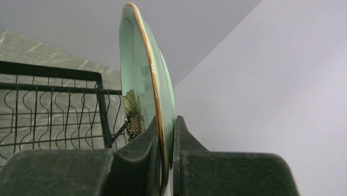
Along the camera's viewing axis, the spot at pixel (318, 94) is 0.348m out.
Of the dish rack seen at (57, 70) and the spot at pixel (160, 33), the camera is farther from the spot at pixel (160, 33).
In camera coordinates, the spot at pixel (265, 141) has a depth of 0.407m.
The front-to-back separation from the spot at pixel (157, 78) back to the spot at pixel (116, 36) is 0.501m.
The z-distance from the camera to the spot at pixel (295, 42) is 0.416m.
